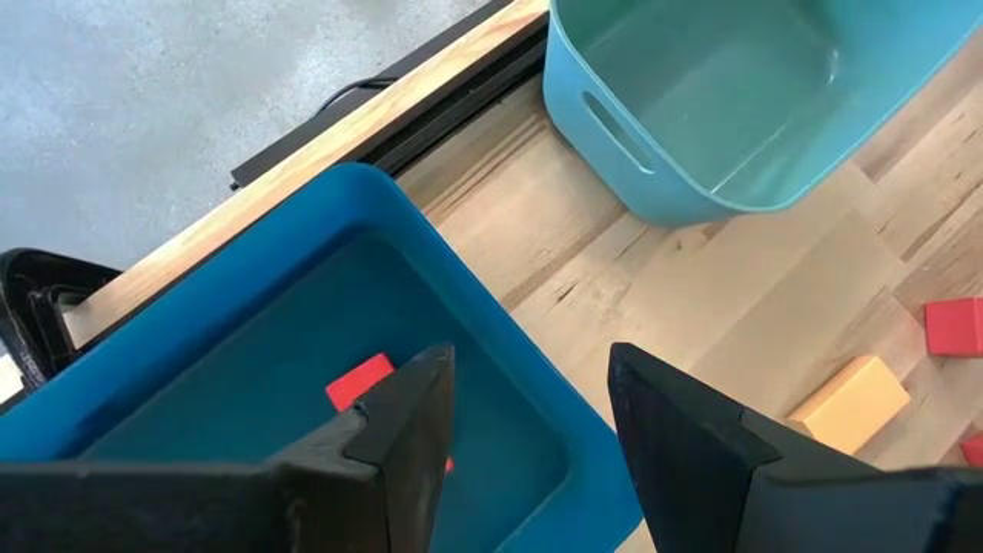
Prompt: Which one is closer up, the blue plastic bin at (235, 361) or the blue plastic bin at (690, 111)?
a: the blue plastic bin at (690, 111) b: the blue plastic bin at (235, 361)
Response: b

